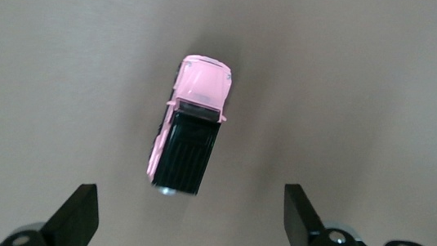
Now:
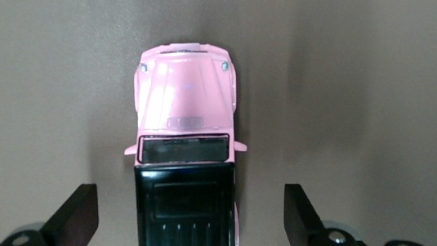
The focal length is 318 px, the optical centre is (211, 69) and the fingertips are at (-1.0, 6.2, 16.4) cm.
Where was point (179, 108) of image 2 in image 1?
[199, 90]
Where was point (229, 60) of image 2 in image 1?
[231, 74]
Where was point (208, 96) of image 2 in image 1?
[215, 88]
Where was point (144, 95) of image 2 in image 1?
[184, 77]
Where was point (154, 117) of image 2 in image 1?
[186, 90]
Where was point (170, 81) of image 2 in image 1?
[199, 75]
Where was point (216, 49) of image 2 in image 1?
[225, 67]
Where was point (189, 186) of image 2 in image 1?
[197, 127]
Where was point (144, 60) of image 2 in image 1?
[188, 60]
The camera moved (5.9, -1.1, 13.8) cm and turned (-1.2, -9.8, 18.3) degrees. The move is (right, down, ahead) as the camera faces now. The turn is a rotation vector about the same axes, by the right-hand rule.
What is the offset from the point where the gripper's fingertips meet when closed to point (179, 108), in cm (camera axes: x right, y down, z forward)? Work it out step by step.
Match in image 1: (199, 90)
Lens distortion: small
Corrected for the turn = (199, 90) rotated by (1.2, 9.8, -18.3) degrees = (259, 78)
Shift in x = 259 − 179 = 80 px
Pixels from centre = 259 − 211 = 48 px
Depth = (focal length × move right − pixels from centre × move ahead) ÷ shift = (318 × 5.9 − 48 × 13.8) ÷ 80 = (1876.2 − 662.4) ÷ 80 = 1213.8 ÷ 80 = 15.2 cm
Right of the camera = (x − centre x) × depth ÷ focal length = (179 − 211) × 15.2 ÷ 318 = -1.5 cm
Down from the camera = (y − centre y) × depth ÷ focal length = (108 − 69) × 15.2 ÷ 318 = 1.9 cm
Offset = (right, down, depth) − fingertips = (-1.5, 1.9, 15.2) − (-1.0, 6.2, 16.4) = (-0.5, -4.3, -1.2) cm
Between the fingers? no
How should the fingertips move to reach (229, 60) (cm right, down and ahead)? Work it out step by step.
Match in image 1: (231, 74)
Lens distortion: small
Corrected for the turn = (231, 74) rotated by (1.2, 9.8, -18.3) degrees = (285, 52)
Shift in x = 285 − 229 = 56 px
Pixels from centre = 285 − 211 = 74 px
Depth = (focal length × move right − pixels from centre × move ahead) ÷ shift = (318 × 5.9 − 74 × 13.8) ÷ 56 = (1876.2 − 1021.2) ÷ 56 = 855 ÷ 56 = 15.3 cm
Right of the camera = (x − centre x) × depth ÷ focal length = (229 − 211) × 15.3 ÷ 318 = 0.9 cm
Down from the camera = (y − centre y) × depth ÷ focal length = (60 − 69) × 15.3 ÷ 318 = -0.4 cm
Offset = (right, down, depth) − fingertips = (0.9, -0.4, 15.3) − (-1.0, 6.2, 16.4) = (1.9, -6.6, -1.1) cm
Between the fingers? no
